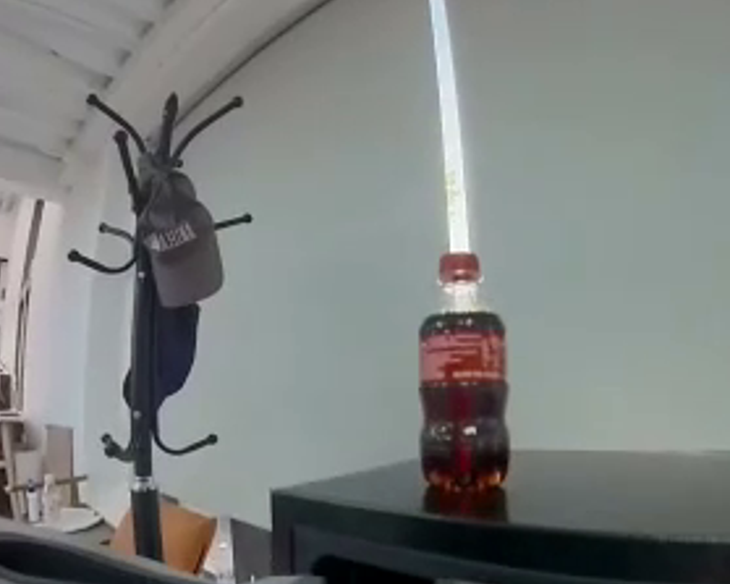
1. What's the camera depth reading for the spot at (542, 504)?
About 18.1 centimeters.
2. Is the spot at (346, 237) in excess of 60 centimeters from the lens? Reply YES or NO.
YES.
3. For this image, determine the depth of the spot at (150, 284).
About 67.2 centimeters.
